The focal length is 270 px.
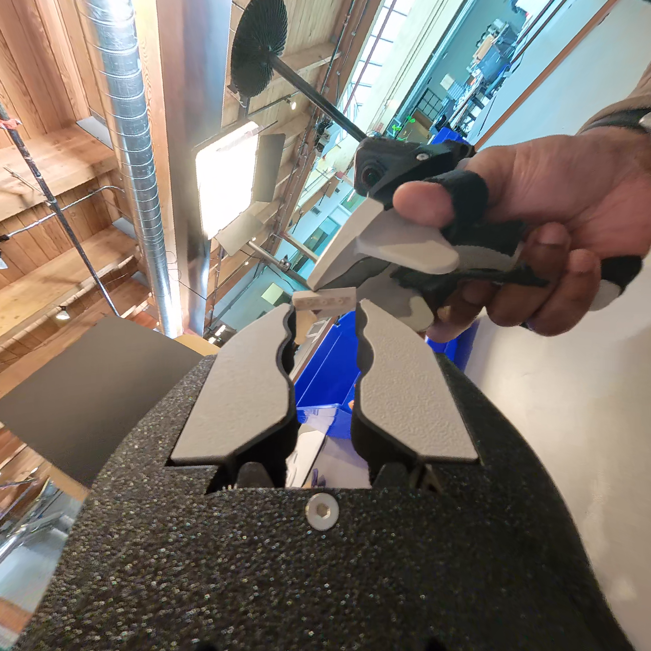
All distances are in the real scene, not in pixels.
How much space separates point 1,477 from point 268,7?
6450 millimetres

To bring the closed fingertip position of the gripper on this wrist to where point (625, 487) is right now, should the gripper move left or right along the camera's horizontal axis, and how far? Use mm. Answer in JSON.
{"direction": "right", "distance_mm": 152}

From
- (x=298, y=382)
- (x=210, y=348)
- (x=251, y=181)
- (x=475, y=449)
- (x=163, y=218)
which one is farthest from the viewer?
(x=163, y=218)

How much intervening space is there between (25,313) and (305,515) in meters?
3.96

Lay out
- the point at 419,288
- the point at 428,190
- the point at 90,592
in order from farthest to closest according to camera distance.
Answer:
1. the point at 419,288
2. the point at 428,190
3. the point at 90,592

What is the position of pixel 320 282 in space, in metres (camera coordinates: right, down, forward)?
(-0.003, -0.022, 0.139)

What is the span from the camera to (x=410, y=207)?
0.430 ft

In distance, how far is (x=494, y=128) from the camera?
133.9 cm

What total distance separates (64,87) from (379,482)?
135.08 inches

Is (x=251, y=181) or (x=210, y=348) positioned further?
(x=251, y=181)

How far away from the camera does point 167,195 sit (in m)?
2.98

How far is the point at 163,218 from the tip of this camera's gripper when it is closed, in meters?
3.84

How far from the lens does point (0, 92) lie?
5.976 feet

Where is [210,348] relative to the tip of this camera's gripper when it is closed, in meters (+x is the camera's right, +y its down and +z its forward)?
(-0.266, 0.063, 0.488)

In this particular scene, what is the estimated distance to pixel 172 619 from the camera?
38 millimetres

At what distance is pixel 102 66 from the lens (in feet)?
5.12

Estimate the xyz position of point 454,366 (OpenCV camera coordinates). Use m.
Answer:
(0.042, 0.013, 0.089)

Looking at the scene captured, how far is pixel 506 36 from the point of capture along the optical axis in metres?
4.14

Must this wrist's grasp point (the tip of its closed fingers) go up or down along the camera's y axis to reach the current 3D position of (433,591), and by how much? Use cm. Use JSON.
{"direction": "down", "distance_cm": 4.9}

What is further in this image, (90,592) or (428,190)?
(428,190)

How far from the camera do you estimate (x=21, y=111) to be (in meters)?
1.97

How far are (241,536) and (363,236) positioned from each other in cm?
12.2

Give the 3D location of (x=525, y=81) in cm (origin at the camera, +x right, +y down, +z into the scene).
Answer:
(99.0, -120.8, 135.0)

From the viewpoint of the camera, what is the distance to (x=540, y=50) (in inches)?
62.67

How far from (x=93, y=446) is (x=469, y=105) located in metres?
6.33

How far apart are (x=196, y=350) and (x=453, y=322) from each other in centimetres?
59.1

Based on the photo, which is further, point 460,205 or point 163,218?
point 163,218
